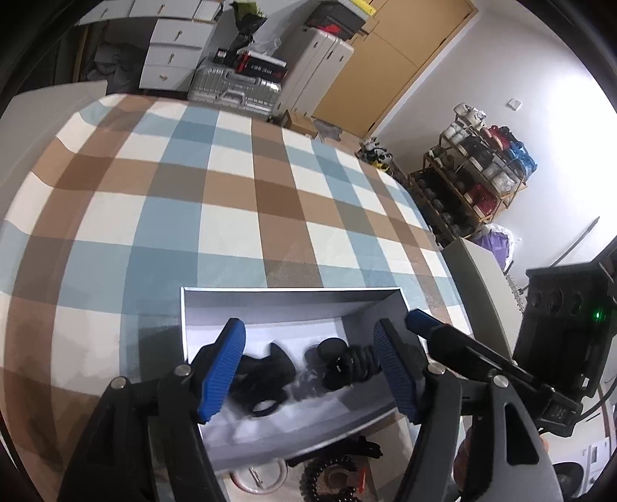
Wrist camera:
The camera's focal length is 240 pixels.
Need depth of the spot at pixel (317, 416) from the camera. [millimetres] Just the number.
165
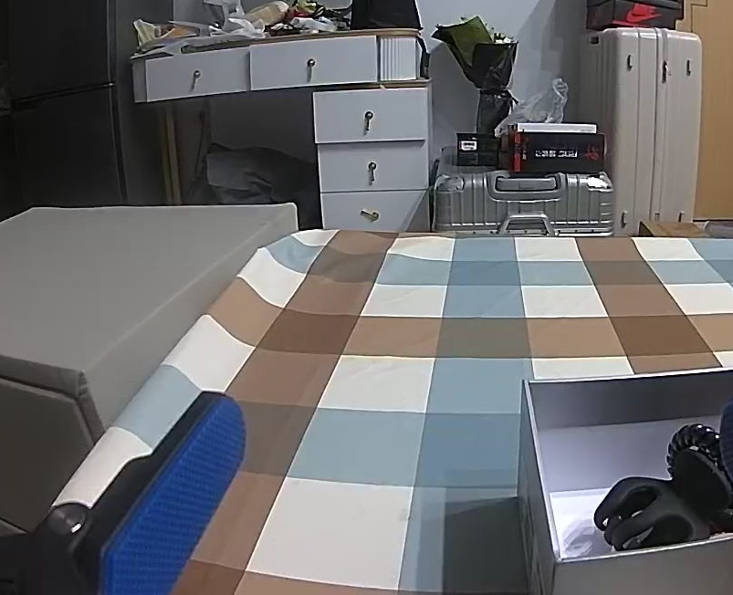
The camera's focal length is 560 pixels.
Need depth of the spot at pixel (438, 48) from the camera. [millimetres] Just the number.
1812
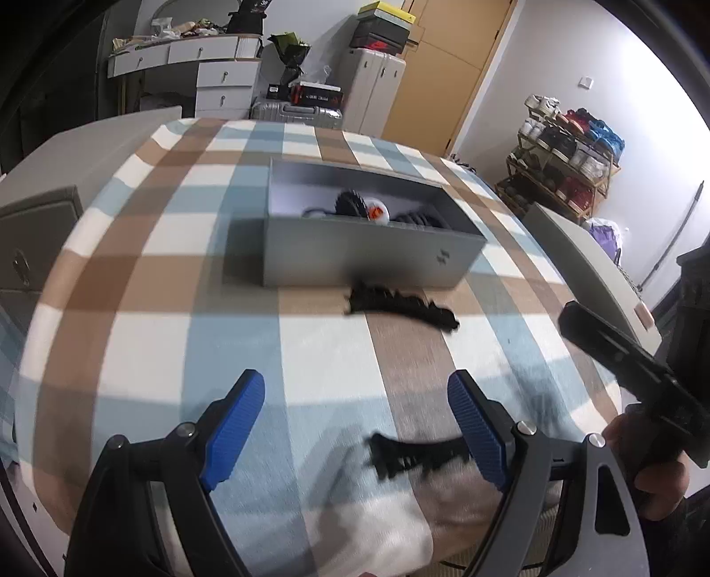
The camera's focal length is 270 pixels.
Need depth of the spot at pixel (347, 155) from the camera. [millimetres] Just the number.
425
